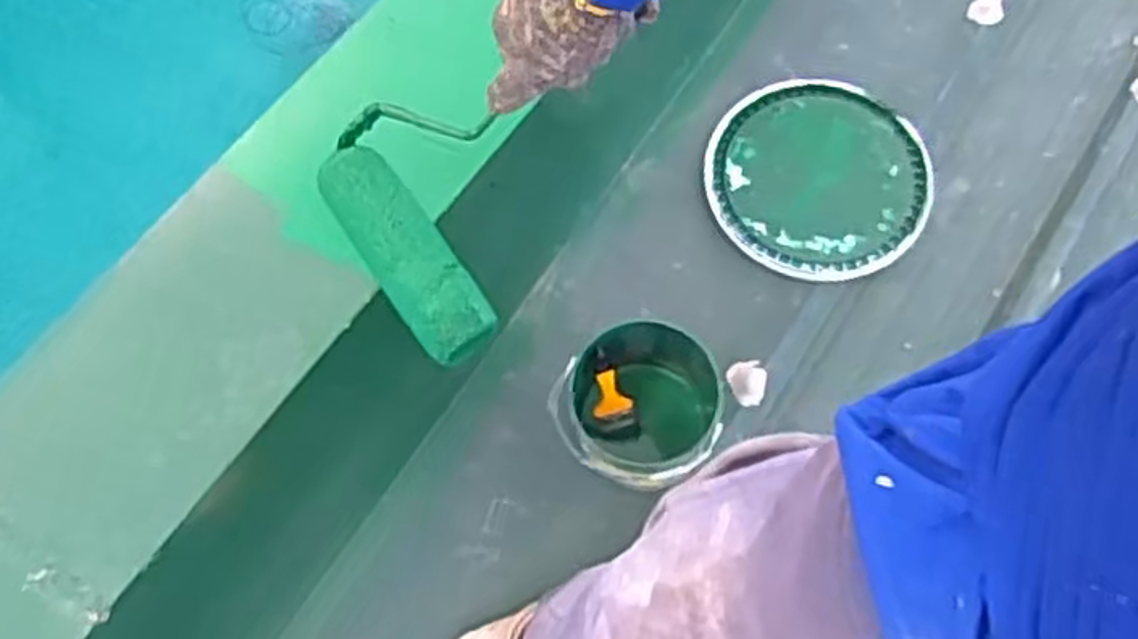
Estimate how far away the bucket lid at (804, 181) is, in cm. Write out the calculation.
Edges: (702, 181), (934, 181)
True size ≈ 33.3 cm
Apparent size = 934 - 702 = 232 px
Focal length ≈ 1030 px
Depth = focal length · true size / apparent size = 1030 · 33.3 / 232 = 147.8 cm
